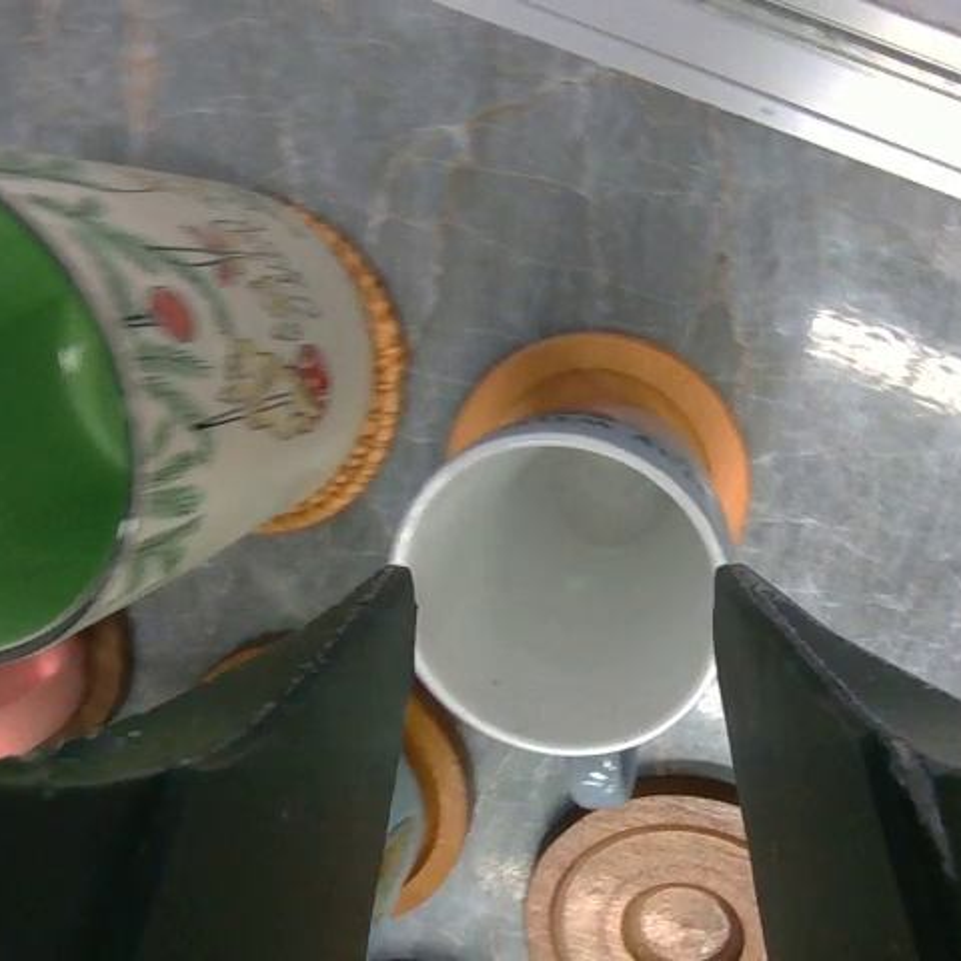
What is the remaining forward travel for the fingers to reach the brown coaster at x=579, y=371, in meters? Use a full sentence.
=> Moving straight along its axis, the tool tip reaches the level of the brown coaster at x=579, y=371 after 0.100 m.
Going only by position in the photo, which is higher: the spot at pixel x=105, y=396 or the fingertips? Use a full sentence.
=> The spot at pixel x=105, y=396 is higher in the photo.
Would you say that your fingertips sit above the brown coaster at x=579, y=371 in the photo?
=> No.
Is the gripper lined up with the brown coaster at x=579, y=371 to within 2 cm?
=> No.
